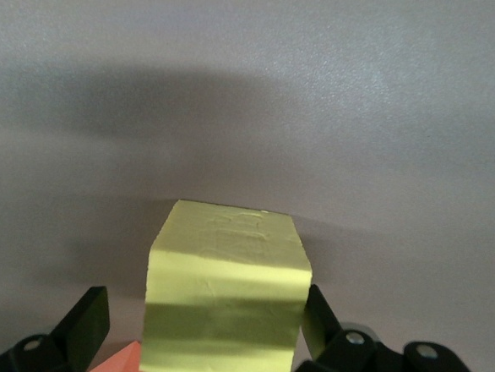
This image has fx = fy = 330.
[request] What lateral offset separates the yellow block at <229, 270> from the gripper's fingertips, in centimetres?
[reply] Right: 1.1 cm
